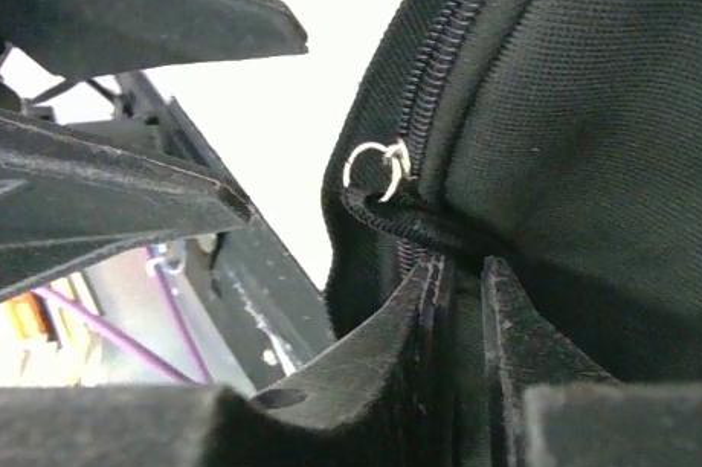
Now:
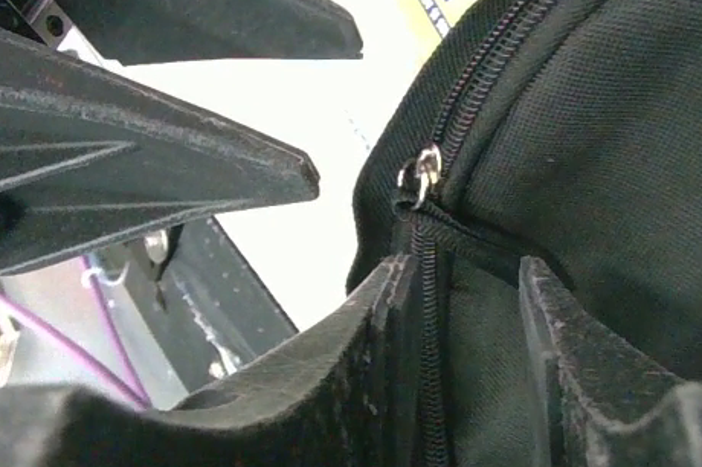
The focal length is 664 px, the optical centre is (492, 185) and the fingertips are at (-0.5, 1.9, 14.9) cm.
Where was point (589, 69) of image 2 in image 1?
[564, 39]
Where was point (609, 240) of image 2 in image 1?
[613, 237]
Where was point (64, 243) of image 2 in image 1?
out of view
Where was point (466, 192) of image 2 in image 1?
[445, 190]
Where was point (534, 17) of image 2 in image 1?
out of view
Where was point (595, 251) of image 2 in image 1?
[598, 249]
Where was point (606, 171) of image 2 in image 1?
[606, 157]
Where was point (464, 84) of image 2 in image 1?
[423, 68]
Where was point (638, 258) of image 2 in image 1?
[653, 257]
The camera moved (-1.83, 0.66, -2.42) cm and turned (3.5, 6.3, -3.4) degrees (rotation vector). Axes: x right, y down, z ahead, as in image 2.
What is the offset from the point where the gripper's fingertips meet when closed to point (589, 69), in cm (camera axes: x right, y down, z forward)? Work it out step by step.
Same point in image 1: (564, 39)
Lens distortion: small
With the camera's turn undone = (564, 39) rotated by (-3.5, -6.3, 3.4) degrees = (498, 84)
Shift in x = 498 − 589 = -91 px
Pixels from centre = 498 − 492 = 6 px
Depth = (focal length × move right − pixels from centre × move ahead) / shift = (664 × (-1.83) − 6 × (-2.42)) / (-91) = (-1215.12 − (-14.52)) / (-91) = -1200.6 / (-91) = 13.2 cm
Right of the camera = (x − centre x) × depth / focal length = (589 − 492) × 13.2 / 664 = 1.9 cm
Down from the camera = (y − centre y) × depth / focal length = (69 − 185) × 13.2 / 664 = -2.3 cm
From the fingertips = (right, down, depth) − fingertips = (1.9, -2.3, 13.2) − (-0.5, 1.9, 14.9) = (2.4, -4.2, -1.7) cm
Would the fingertips close on that exact spot? no
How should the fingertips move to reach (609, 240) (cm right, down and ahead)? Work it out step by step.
Same point in image 1: (613, 237)
Lens distortion: small
With the camera's turn undone = (613, 237) rotated by (-3.5, -6.3, 3.4) degrees = (535, 282)
Shift in x = 535 − 609 = -74 px
Pixels from centre = 535 − 492 = 43 px
Depth = (focal length × move right − pixels from centre × move ahead) / shift = (664 × (-1.83) − 43 × (-2.42)) / (-74) = (-1215.12 − (-104.06)) / (-74) = -1111.06 / (-74) = 15.0 cm
Right of the camera = (x − centre x) × depth / focal length = (609 − 492) × 15.0 / 664 = 2.6 cm
Down from the camera = (y − centre y) × depth / focal length = (240 − 185) × 15.0 / 664 = 1.2 cm
From the fingertips = (right, down, depth) − fingertips = (2.6, 1.2, 15.0) − (-0.5, 1.9, 14.9) = (3.1, -0.7, 0.1) cm
Would the fingertips close on that exact spot? maybe
